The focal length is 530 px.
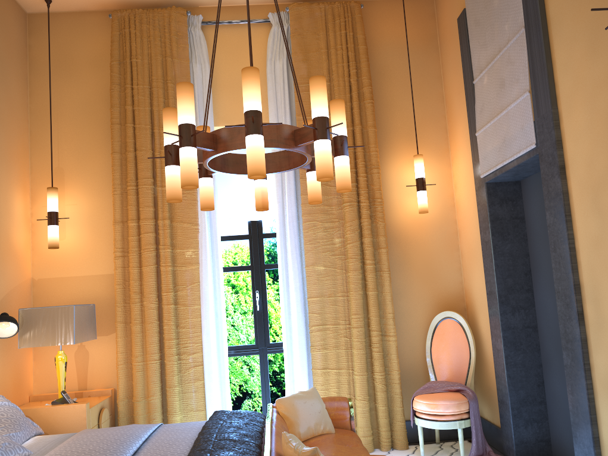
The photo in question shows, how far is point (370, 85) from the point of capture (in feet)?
16.1

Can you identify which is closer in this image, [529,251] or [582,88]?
[582,88]

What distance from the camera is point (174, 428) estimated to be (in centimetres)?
354

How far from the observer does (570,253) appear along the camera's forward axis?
10.0 ft

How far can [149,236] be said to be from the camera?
4581mm

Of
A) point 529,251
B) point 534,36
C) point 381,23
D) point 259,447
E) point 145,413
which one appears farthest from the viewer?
point 381,23

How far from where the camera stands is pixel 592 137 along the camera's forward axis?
285 centimetres

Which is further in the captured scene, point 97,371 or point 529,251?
point 97,371

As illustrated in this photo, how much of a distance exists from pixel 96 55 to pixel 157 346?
2.77 metres

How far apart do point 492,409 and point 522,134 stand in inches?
91.5

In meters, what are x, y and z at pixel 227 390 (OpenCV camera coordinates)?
(-0.67, 1.41, 4.57)

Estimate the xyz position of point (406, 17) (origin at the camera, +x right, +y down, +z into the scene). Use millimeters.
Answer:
(1001, -2057, 5208)

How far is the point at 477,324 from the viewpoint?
4.61 m

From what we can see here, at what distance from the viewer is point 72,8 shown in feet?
16.4

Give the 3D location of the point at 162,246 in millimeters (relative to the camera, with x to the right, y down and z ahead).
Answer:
(-1232, 163, 4585)

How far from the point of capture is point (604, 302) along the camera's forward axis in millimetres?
2818

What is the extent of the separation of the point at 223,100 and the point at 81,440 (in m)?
3.16

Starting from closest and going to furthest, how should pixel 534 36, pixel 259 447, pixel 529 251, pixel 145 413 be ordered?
pixel 259 447 → pixel 534 36 → pixel 529 251 → pixel 145 413

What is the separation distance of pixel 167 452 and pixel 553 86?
3.09m

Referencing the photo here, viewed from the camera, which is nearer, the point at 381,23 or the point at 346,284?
the point at 346,284

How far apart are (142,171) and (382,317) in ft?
8.15

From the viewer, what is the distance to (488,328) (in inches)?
173

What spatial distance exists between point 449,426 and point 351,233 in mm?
1761
